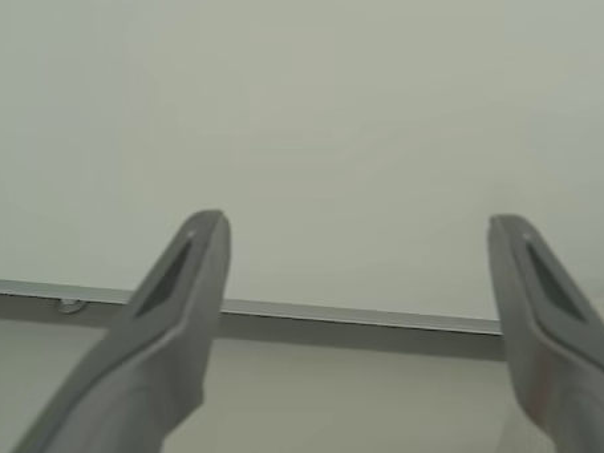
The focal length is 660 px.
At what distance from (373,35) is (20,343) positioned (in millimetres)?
565

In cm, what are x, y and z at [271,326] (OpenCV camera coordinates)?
(-3.7, 12.5, 83.5)

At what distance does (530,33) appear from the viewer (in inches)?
21.74

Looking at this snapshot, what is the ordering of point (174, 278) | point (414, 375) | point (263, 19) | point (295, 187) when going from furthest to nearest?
point (414, 375), point (295, 187), point (263, 19), point (174, 278)

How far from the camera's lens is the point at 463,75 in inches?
22.82

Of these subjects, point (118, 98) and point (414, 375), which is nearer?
point (118, 98)

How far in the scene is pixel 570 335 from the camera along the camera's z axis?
82 mm

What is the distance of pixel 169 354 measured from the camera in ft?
0.285

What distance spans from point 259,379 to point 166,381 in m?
0.693

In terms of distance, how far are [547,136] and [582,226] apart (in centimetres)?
11.2

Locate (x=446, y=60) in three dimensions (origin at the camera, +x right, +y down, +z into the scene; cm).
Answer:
(13.2, -15.0, 57.5)

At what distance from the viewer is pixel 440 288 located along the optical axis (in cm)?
71.5

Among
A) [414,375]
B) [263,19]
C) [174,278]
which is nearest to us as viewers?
[174,278]

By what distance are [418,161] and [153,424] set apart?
571 mm

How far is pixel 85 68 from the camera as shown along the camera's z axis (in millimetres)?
620

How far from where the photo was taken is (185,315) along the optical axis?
90 mm

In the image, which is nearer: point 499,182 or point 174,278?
point 174,278

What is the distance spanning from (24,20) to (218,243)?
58.5 centimetres

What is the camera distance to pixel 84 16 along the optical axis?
23.32 inches

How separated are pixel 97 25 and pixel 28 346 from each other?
41.6 centimetres

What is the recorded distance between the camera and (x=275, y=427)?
0.706m

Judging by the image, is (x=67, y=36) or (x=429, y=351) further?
(x=429, y=351)

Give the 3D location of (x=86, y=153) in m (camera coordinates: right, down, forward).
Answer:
(-0.219, -0.075, 0.672)
